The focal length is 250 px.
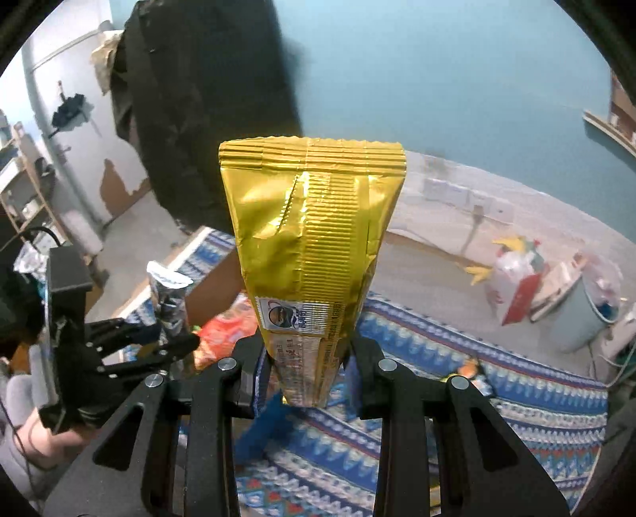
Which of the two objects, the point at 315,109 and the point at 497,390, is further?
the point at 315,109

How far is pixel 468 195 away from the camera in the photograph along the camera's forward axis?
670mm

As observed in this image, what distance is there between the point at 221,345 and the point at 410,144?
2.535 ft

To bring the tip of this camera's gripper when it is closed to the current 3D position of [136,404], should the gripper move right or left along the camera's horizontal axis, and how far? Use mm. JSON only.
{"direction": "left", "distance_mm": 53}

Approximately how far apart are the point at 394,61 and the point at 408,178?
1.361 feet

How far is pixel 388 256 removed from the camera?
96.7cm

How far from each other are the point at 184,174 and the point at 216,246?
10.96 inches

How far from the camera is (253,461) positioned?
252 millimetres

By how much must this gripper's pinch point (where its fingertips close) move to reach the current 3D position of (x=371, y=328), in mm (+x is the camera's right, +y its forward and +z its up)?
(99, 241, -77)

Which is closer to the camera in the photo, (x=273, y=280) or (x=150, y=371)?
(x=273, y=280)

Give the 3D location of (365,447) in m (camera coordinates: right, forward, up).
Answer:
(0.080, 0.259, -0.264)

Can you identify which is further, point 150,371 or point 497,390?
point 497,390

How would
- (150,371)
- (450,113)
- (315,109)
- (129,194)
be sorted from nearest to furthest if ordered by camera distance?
1. (150,371)
2. (450,113)
3. (315,109)
4. (129,194)

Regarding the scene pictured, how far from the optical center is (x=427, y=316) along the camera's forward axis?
0.361m

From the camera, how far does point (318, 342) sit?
7.8 centimetres

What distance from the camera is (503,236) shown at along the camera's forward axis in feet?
2.167

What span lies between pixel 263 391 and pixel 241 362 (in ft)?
0.043

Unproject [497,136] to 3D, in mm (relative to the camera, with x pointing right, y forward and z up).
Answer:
(546, 480, 346)

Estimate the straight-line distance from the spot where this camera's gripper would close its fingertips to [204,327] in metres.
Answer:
0.254

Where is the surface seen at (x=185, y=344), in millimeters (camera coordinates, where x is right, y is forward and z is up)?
(-114, 197, -81)

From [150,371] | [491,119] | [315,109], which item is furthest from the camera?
[315,109]

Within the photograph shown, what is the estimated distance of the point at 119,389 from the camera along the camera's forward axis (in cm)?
11.7

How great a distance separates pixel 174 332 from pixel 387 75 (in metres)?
0.806

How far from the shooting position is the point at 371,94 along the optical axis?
64.1cm

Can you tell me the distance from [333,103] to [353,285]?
34.76 inches

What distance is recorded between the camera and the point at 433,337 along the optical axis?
340 millimetres

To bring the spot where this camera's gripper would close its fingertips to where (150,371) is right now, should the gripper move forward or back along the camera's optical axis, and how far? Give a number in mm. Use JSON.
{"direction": "forward", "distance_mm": 23}
